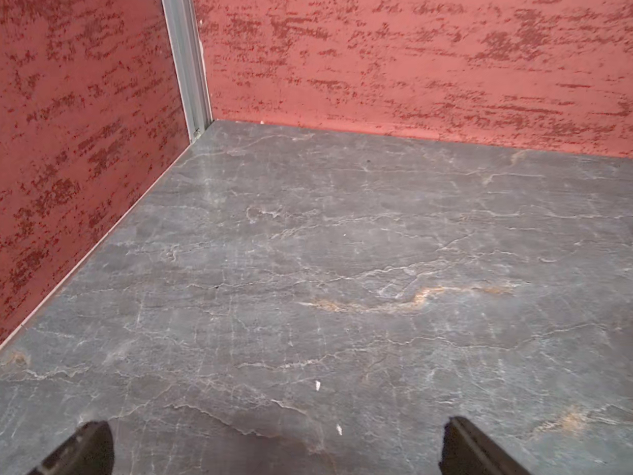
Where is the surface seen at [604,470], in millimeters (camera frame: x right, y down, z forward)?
(159, 122, 211)

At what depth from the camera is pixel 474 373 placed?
0.817ft

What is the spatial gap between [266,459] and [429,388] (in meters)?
0.115

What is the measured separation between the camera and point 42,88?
0.294m

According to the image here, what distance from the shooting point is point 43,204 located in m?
0.312

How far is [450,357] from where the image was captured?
0.841ft

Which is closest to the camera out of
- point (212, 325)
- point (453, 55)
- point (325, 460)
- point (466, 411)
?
point (325, 460)

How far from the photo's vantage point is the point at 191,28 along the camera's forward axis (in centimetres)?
47.7

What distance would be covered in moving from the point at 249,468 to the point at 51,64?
1.208ft

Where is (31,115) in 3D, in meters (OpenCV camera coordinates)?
(-0.263, -0.106, 0.287)

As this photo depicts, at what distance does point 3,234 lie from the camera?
27.5 centimetres

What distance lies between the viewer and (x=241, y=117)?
1.854 ft

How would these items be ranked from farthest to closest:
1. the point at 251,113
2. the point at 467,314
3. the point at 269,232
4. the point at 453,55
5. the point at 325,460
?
the point at 251,113 > the point at 453,55 > the point at 269,232 > the point at 467,314 > the point at 325,460

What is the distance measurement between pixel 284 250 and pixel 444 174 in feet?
0.738

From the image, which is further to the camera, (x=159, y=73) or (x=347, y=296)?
(x=159, y=73)

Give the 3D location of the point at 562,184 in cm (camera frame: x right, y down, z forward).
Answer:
(27.2, -5.6, 42.2)

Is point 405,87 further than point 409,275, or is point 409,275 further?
point 405,87

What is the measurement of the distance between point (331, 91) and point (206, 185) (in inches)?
9.35

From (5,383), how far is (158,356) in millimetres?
107

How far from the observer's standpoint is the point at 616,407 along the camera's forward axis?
0.239 meters

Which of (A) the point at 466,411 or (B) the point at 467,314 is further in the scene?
(B) the point at 467,314

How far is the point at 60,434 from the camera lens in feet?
0.646

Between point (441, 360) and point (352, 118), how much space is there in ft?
1.233
